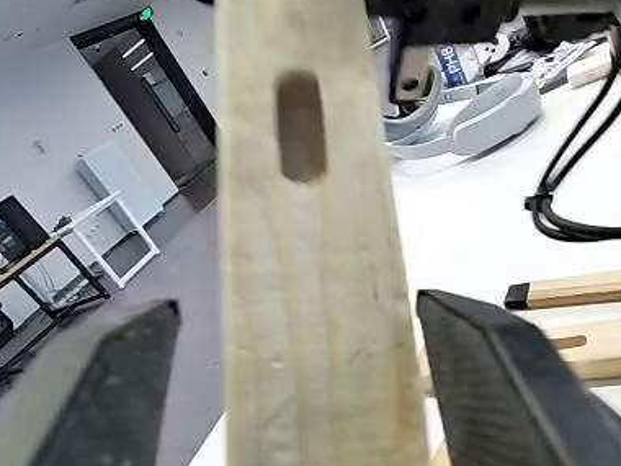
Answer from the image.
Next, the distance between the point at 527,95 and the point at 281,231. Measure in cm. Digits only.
74.8
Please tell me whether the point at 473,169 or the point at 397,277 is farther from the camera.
point at 473,169
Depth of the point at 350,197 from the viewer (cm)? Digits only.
10.1
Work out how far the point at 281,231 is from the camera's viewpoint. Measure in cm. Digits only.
9.7
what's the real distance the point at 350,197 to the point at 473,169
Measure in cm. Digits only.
68.8
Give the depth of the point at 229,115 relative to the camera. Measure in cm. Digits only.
10.7
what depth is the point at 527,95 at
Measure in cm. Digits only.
75.5
